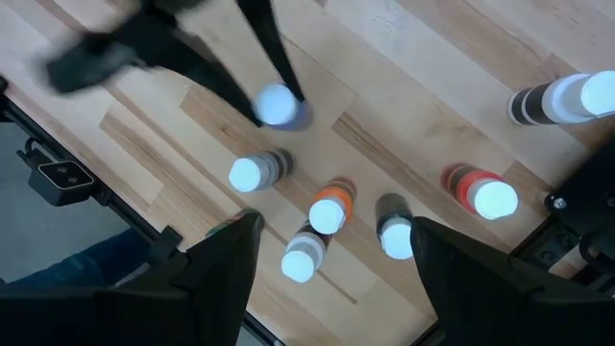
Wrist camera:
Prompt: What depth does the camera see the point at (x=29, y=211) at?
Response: about 1489 mm

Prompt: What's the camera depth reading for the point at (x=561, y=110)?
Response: about 212 mm

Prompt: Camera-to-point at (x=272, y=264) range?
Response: about 358 mm

